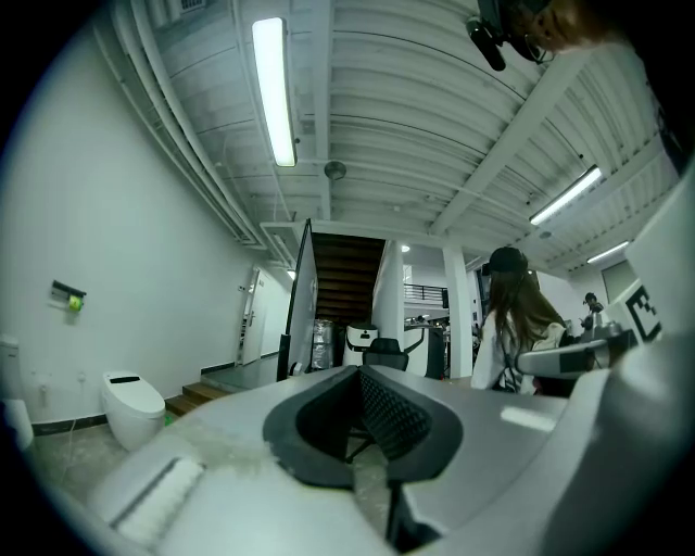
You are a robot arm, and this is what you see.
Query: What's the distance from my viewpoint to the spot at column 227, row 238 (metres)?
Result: Relative to the camera, the spot at column 227, row 238 sits at a depth of 2.250 metres.
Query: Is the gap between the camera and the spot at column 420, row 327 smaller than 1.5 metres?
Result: no
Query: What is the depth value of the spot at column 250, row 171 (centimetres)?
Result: The spot at column 250, row 171 appears at a camera distance of 159.4 centimetres.
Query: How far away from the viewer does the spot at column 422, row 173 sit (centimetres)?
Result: The camera sees the spot at column 422, row 173 at a depth of 157.1 centimetres.
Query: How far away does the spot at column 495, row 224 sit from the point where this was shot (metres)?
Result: The spot at column 495, row 224 sits 2.072 metres from the camera.
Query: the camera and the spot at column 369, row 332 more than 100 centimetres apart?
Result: yes
